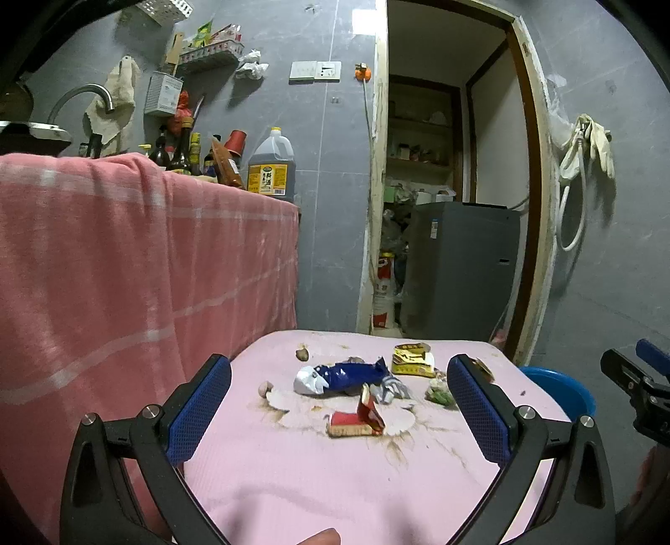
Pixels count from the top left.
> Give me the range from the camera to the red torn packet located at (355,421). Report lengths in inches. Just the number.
8.7
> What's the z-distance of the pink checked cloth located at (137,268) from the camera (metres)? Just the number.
0.149
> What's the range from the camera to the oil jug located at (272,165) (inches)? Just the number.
26.2
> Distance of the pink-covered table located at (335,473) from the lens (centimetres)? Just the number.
17.4
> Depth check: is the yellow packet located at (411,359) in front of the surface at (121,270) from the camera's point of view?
No
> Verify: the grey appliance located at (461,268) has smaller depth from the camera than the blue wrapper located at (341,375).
No
